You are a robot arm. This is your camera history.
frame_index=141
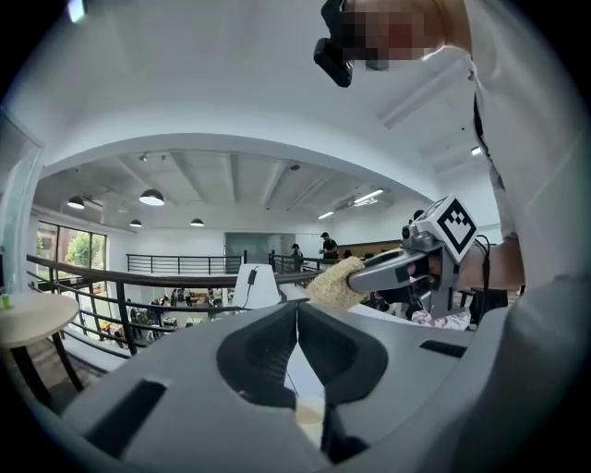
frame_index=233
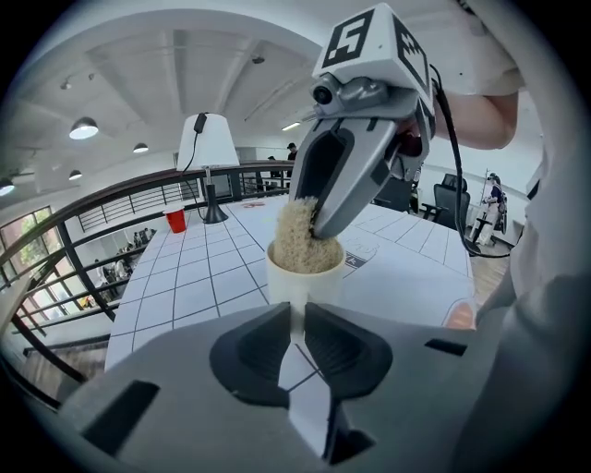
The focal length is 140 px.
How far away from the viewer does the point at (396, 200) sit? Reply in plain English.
The point at (396, 200) sits about 3.8 feet away.
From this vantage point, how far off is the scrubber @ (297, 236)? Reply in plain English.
The scrubber @ (297, 236) sits about 0.3 feet away.
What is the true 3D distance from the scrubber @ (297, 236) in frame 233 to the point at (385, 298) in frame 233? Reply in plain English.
That's roughly 0.6 feet.
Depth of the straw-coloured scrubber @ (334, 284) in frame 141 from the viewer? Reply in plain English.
0.6 feet or so.
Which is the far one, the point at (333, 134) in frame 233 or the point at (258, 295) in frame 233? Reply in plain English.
The point at (258, 295) in frame 233, I'd say.
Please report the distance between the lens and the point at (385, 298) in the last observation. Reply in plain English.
I'd say 0.6 feet.
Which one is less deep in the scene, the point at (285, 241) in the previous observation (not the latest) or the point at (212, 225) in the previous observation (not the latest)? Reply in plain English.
The nearer one is the point at (212, 225) in the previous observation (not the latest).
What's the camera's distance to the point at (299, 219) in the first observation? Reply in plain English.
20.4 feet, roughly.
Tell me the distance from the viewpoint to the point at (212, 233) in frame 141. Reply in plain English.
Its depth is about 17.4 feet.
